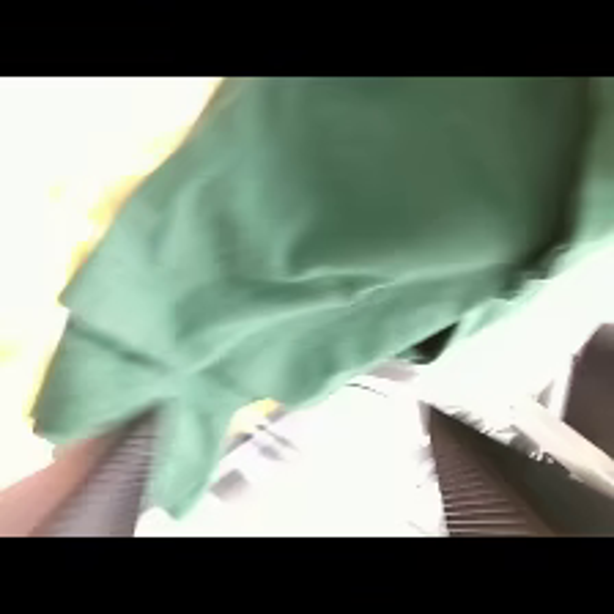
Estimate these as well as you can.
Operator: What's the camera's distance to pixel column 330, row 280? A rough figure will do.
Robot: 0.25 m
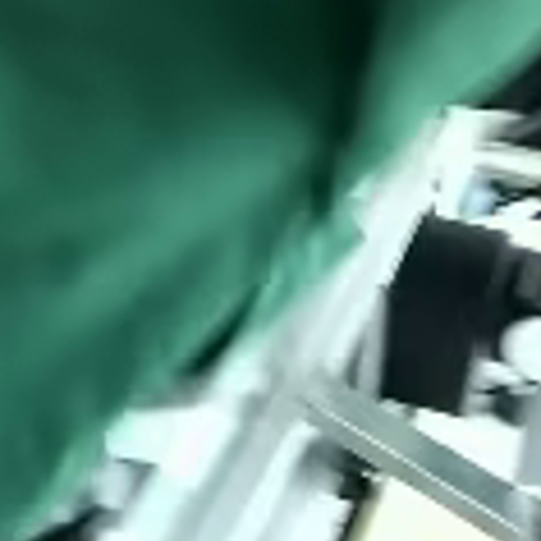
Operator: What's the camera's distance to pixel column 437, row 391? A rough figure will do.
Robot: 0.77 m
